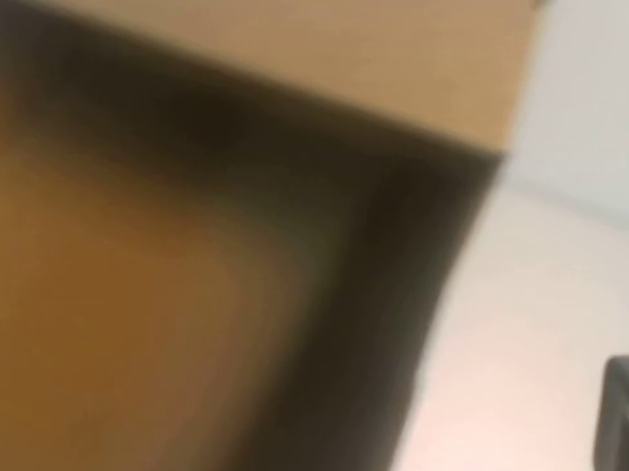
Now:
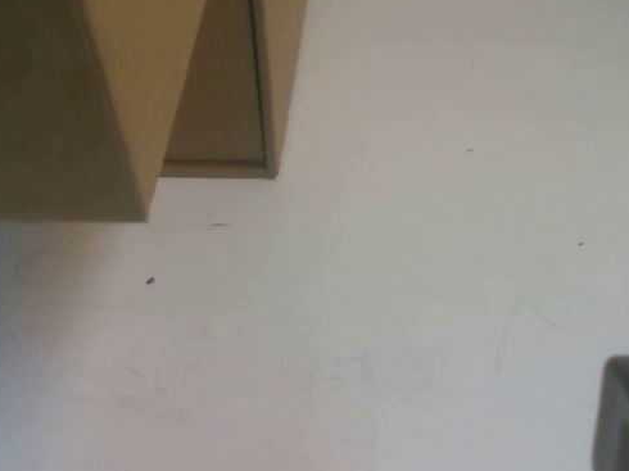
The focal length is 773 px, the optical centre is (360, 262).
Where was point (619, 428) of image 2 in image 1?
on the gripper
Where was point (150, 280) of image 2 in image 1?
out of view
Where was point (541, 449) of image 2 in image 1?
out of view
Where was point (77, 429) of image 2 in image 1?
out of view
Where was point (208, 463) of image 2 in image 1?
out of view
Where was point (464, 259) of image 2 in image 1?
out of view
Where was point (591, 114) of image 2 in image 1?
out of view
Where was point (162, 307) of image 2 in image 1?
out of view
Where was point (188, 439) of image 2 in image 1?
out of view
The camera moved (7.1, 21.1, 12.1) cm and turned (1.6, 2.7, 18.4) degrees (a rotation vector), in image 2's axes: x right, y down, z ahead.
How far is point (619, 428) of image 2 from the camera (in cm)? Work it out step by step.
In image 1: it moves with the camera, so can't triangulate
Depth ≈ 10.5 cm
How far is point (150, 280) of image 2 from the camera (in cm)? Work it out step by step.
In image 1: out of view, so can't triangulate
Depth ≈ 34.4 cm
